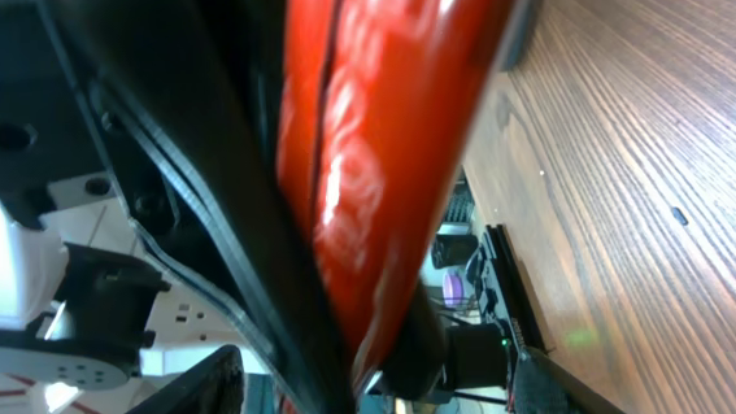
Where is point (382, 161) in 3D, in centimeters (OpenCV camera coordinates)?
(0.2, -0.7, 6.1)

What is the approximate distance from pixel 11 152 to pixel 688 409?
1.019ft

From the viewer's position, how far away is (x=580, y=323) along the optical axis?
1.086ft

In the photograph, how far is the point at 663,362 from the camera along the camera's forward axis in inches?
9.41

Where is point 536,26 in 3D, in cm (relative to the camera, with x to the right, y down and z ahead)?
(15.6, -16.7, 38.4)

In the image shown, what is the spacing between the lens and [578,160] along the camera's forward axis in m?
0.325

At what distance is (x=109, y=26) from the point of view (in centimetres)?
6.6

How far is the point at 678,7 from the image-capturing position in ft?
0.719

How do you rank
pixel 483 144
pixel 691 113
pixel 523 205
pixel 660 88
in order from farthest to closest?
pixel 483 144 > pixel 523 205 > pixel 660 88 > pixel 691 113

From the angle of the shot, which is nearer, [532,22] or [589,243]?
[589,243]

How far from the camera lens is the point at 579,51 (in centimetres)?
31.4

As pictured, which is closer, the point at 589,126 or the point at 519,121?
the point at 589,126

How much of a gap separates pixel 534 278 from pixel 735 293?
0.225m

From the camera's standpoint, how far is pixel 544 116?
37.6 cm

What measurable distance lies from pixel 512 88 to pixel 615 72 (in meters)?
0.180

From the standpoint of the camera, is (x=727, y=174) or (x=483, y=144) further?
(x=483, y=144)

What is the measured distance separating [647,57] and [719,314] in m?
0.148

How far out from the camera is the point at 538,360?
8.1 cm

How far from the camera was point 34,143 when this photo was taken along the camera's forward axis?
0.312 ft

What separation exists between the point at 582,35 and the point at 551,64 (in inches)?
1.98

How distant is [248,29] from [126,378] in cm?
31.6

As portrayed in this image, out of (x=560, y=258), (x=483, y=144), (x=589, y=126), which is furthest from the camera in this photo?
(x=483, y=144)

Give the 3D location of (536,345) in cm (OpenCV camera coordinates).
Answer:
(16.2, 13.3, 39.6)
